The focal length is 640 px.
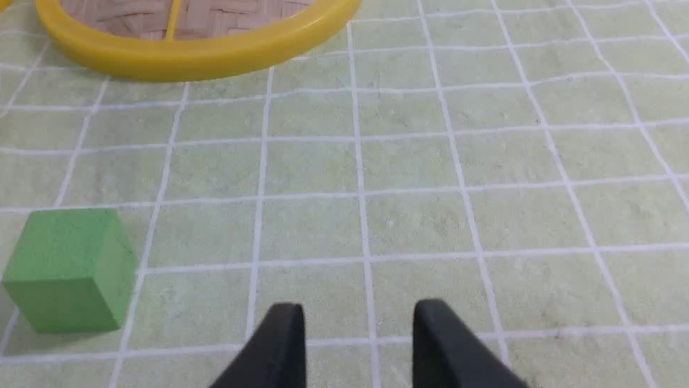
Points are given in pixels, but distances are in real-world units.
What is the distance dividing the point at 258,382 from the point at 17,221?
256mm

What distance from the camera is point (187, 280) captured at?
0.272 m

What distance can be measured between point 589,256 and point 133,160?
0.223 meters

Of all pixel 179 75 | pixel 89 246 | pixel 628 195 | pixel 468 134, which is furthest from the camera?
pixel 179 75

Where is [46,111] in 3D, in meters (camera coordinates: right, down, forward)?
(-0.168, -0.047, 0.358)

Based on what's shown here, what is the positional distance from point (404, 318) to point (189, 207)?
0.117m

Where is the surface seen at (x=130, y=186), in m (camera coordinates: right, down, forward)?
(-0.105, -0.004, 0.314)

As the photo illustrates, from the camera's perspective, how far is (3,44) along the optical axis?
411mm

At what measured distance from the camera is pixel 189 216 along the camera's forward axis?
0.298m

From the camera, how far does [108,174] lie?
320mm

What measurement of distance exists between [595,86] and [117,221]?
0.264 m

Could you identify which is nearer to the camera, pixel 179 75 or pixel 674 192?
pixel 674 192

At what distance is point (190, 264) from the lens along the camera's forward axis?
278 millimetres

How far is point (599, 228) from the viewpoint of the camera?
11.27 inches

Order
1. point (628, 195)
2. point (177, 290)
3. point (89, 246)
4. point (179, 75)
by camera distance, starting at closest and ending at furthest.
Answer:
point (89, 246), point (177, 290), point (628, 195), point (179, 75)

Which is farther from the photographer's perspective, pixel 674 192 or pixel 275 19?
pixel 275 19

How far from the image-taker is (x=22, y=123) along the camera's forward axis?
351mm

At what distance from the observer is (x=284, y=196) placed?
30.6 cm

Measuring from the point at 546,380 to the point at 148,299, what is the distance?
0.522 feet

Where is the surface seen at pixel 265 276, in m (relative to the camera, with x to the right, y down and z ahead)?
(-0.034, 0.035, 0.272)

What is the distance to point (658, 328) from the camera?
25.0 centimetres

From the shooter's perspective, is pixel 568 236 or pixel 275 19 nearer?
pixel 568 236

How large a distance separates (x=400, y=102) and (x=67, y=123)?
0.604 ft
